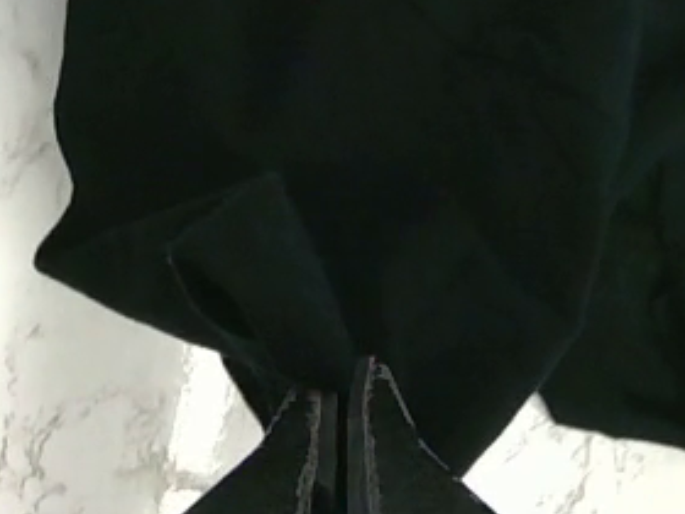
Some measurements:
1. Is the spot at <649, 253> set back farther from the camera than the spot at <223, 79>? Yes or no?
Yes
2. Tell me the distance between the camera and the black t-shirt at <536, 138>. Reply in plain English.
It's about 311 mm away.
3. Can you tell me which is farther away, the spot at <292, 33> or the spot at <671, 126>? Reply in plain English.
My answer is the spot at <671, 126>.
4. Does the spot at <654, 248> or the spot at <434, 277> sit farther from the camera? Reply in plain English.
The spot at <654, 248>.
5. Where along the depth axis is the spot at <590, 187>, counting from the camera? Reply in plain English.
Roughly 315 mm.
